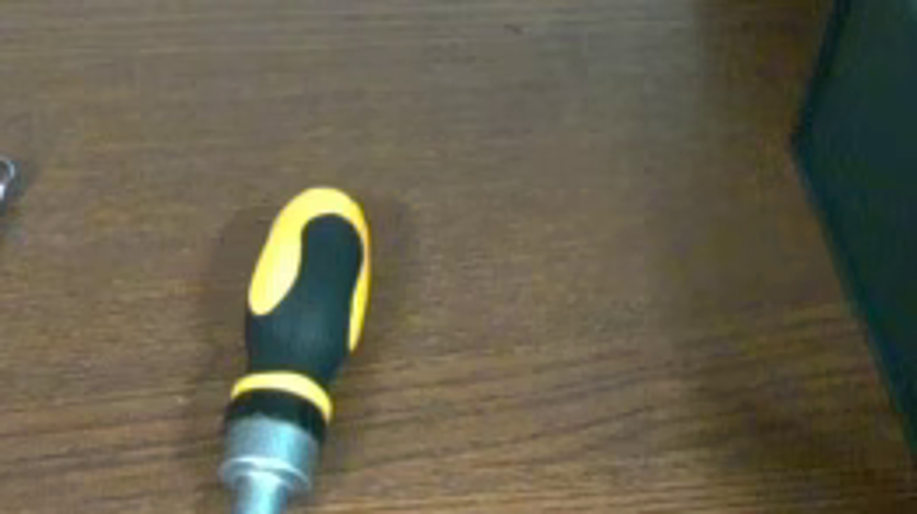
The yellow-and-black plastic tool handle at pixel (306, 284) measures 1 in across.
In this image, the depth of the yellow-and-black plastic tool handle at pixel (306, 284) is roughly 11 in.
